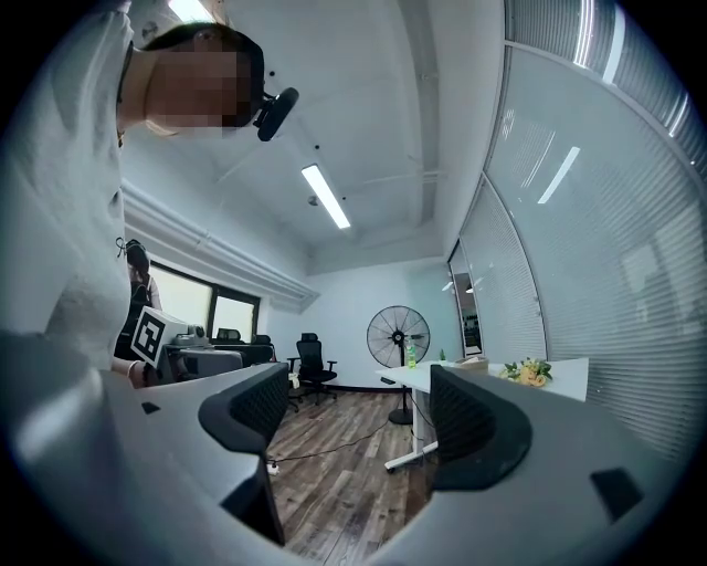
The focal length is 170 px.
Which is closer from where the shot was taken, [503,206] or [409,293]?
[503,206]

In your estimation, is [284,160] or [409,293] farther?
[409,293]

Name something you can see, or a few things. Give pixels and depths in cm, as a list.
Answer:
- green bottle [410, 357]: 120.4 cm
- pedestal fan [399, 338]: 197.7 cm

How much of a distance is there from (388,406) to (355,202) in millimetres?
3461

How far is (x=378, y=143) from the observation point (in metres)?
1.891

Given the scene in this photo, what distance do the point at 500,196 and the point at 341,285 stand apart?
9.820ft

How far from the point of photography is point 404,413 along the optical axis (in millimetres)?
1736

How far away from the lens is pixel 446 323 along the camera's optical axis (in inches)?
105.11

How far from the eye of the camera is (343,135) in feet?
5.795

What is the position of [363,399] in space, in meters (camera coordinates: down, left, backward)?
(1.899, -0.157, -2.438)

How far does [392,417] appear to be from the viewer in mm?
1698

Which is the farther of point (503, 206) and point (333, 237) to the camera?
point (333, 237)

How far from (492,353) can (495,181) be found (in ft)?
5.613

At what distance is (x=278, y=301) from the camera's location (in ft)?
10.176

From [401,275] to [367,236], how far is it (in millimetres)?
1247

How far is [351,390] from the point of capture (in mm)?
2843

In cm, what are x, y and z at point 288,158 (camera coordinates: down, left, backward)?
(-177.1, 92.3, -194.6)

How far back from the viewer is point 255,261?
2115 mm
